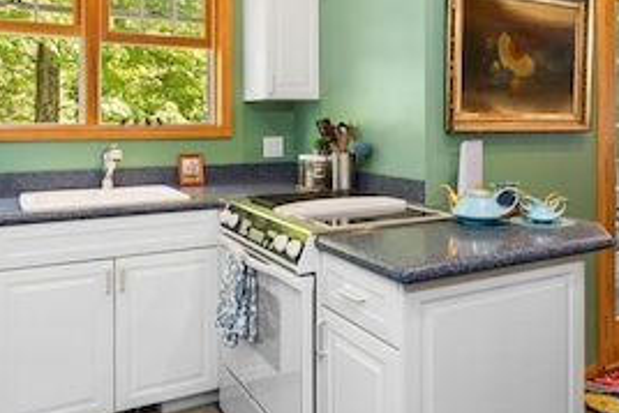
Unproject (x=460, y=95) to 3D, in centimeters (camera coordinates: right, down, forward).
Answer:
(65, -48, 236)

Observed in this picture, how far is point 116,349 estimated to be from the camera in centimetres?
255

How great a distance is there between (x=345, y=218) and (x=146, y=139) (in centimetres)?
145

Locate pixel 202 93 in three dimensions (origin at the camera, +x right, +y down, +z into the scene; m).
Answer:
(-0.61, -0.68, 3.29)

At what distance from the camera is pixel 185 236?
259 cm

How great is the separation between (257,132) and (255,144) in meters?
0.07

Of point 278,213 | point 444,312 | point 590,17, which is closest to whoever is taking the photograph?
point 444,312

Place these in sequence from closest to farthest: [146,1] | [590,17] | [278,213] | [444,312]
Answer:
[444,312], [278,213], [590,17], [146,1]

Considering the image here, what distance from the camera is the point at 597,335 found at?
2.91 meters

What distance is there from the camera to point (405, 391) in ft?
4.89

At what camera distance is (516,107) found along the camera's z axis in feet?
8.18

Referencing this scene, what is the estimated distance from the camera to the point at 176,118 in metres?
3.24

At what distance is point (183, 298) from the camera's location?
2.63m

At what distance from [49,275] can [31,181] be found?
2.35 feet

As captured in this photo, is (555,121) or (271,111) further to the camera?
(271,111)

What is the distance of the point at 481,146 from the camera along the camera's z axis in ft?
7.83

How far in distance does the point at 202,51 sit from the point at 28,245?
4.77ft

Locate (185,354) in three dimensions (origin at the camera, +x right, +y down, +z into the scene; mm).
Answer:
(-527, 618, 2687)

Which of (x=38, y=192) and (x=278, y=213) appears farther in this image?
(x=38, y=192)

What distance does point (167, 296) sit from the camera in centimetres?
260

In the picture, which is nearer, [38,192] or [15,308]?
[15,308]

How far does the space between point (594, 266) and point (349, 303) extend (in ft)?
5.65

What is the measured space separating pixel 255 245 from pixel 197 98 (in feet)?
4.68
